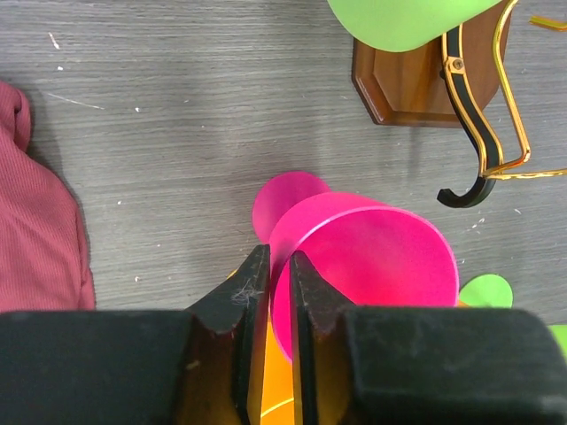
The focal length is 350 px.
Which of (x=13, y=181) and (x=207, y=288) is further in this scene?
(x=207, y=288)

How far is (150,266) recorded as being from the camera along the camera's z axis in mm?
288

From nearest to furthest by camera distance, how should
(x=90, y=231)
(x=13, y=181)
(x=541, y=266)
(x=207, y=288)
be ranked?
(x=13, y=181) < (x=90, y=231) < (x=207, y=288) < (x=541, y=266)

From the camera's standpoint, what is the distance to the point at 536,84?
32.6cm

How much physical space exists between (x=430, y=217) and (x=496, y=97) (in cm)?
12.6

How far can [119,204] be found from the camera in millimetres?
271

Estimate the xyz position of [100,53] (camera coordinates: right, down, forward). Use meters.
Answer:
(-0.130, -0.114, 0.244)

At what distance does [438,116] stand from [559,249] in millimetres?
228

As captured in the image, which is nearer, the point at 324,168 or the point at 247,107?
the point at 247,107

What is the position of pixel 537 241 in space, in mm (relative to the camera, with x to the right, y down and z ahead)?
(274, 30, 371)

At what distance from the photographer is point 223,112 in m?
0.272

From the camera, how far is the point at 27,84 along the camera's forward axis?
23.9 cm

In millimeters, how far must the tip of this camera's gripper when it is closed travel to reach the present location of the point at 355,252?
62

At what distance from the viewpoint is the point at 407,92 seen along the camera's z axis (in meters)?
0.284

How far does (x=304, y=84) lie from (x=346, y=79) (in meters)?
0.037

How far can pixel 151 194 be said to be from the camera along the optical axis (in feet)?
0.901

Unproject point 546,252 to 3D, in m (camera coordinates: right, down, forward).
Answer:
(0.289, 0.043, 0.378)

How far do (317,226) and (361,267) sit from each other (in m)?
0.070

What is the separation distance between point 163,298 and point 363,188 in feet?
0.658

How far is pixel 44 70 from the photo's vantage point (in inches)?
9.42

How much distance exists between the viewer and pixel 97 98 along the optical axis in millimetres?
250

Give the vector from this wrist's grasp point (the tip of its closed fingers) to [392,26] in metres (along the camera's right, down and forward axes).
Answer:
(0.052, -0.103, 0.008)

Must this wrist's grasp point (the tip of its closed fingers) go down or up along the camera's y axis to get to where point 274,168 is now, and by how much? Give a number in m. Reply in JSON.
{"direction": "up", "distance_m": 0.055}

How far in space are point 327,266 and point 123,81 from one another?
0.647 ft

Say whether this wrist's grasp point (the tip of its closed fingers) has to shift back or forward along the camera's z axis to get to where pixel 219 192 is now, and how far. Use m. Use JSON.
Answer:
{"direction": "forward", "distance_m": 0.136}

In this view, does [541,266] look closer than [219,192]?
No

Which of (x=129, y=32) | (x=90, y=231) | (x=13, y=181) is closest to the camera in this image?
(x=13, y=181)
